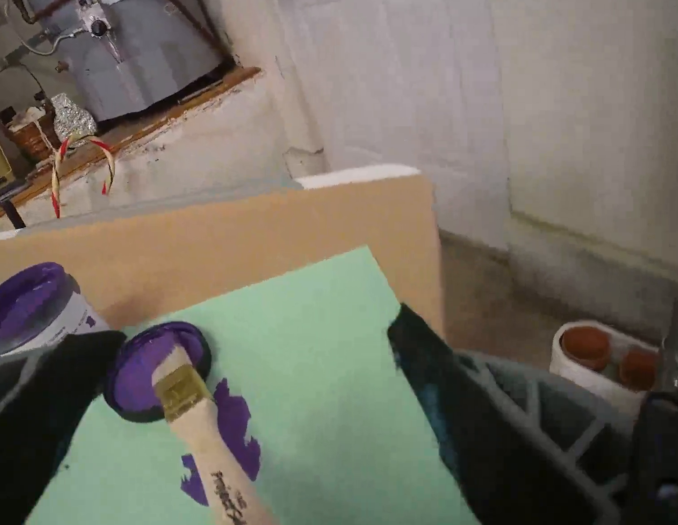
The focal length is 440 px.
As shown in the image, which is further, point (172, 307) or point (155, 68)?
point (155, 68)

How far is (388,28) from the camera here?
1.119 meters

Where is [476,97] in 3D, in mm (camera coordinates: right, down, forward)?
(338, -389, 1053)

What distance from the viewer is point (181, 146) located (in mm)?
1528

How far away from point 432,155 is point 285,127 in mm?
723

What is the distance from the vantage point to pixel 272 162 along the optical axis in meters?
1.809

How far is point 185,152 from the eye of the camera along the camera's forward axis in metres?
1.546

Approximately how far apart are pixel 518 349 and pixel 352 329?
3.197 ft

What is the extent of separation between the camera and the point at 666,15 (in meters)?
0.616

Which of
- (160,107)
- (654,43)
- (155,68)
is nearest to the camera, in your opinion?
(654,43)

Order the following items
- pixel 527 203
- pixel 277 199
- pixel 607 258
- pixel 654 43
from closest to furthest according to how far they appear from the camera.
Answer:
pixel 277 199
pixel 654 43
pixel 607 258
pixel 527 203

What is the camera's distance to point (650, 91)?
0.718 meters

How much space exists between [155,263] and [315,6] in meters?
1.190

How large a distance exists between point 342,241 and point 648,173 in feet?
2.517

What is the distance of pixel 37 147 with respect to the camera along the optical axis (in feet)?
4.770

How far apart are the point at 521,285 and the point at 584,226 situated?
0.271m

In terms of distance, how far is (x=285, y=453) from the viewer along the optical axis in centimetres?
21.4

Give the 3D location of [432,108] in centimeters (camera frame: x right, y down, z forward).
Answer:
(26.1, -41.2, 118.8)

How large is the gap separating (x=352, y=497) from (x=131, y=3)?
1672mm

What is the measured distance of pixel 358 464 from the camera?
0.203 meters

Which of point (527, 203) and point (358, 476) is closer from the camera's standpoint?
point (358, 476)

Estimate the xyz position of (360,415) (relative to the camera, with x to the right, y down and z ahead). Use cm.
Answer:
(1.2, 7.5, 22.3)

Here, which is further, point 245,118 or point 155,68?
point 245,118
